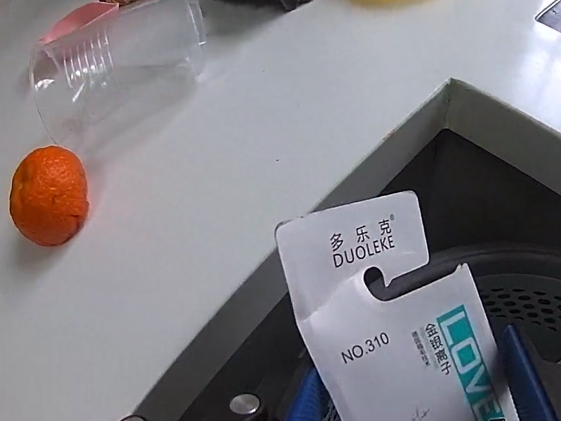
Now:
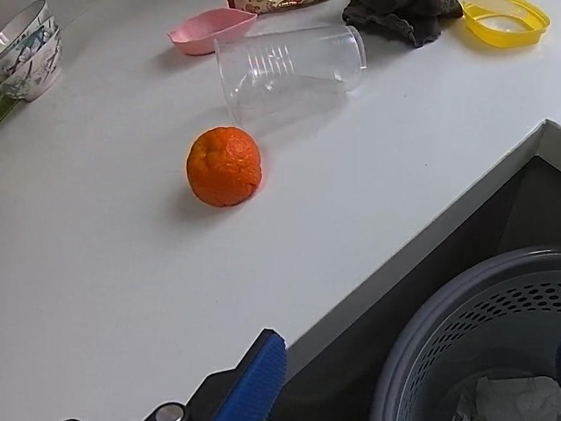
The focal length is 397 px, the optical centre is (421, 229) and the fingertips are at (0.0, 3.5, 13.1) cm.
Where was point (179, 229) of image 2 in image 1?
[9, 278]
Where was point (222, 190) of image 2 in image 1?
[42, 228]
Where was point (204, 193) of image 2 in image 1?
[28, 232]
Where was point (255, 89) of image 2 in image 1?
[93, 90]
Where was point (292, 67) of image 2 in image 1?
[113, 59]
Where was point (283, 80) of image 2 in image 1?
[116, 75]
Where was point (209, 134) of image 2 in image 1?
[27, 159]
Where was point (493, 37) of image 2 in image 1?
out of view
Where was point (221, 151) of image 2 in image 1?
[32, 181]
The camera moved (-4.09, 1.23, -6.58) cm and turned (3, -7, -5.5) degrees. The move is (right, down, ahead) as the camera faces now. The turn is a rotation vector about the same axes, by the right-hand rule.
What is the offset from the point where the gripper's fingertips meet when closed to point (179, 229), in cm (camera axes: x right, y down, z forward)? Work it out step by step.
Same point in image 1: (9, 278)
Lens distortion: too large to triangulate
Estimated depth ≈ 20.7 cm
Right of the camera ≈ -14.6 cm
Down from the camera ≈ 0.0 cm
Offset = (right, down, depth) - fingertips = (-14.6, 0.0, 20.7) - (0.0, 3.5, 13.1) = (-14.6, -3.5, 7.6) cm
If I closed now, would that point be between the fingertips? no
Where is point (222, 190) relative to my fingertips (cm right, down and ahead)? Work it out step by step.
Same point in image 1: (42, 228)
Lens distortion: too large to triangulate
Estimated depth ≈ 20.2 cm
Right of the camera ≈ -11.1 cm
Down from the camera ≈ -2.1 cm
Offset = (right, down, depth) - fingertips = (-11.1, -2.1, 20.2) - (0.0, 3.5, 13.1) = (-11.1, -5.6, 7.1) cm
If I closed now, would that point be between the fingertips? no
